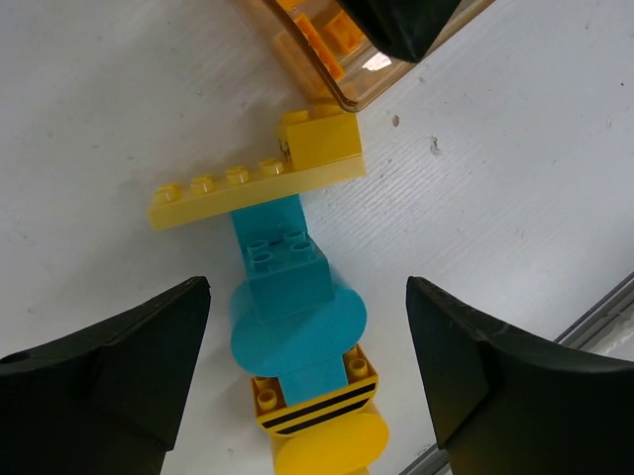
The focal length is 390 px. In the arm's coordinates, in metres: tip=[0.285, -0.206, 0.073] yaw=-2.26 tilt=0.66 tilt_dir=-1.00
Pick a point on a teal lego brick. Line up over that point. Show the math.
Teal lego brick: at (322, 378)
Going straight down, the gripper lands at: (304, 285)
Offset right in the image ~ 0.011 m
Offset up in the image ~ -0.056 m
Image right, in the arm's axes = (cos(yaw), sin(yaw)) = (cos(-2.26), sin(-2.26)) = (-0.636, -0.772)
Image up, in the arm's axes = (-sin(yaw), cos(yaw)) = (0.772, -0.636)
Move = offset right * image right + offset up * image up = 0.011 * (-0.636, -0.772) + (-0.056) * (0.772, -0.636) = (-0.050, 0.027) m
Goal = tip + move = (0.285, -0.206) + (-0.050, 0.027) = (0.235, -0.179) m
Distance to move = sqrt((-0.050)**2 + 0.027**2) = 0.057 m
Lined up before moving (within 0.02 m)? 0.057 >= 0.02, so no
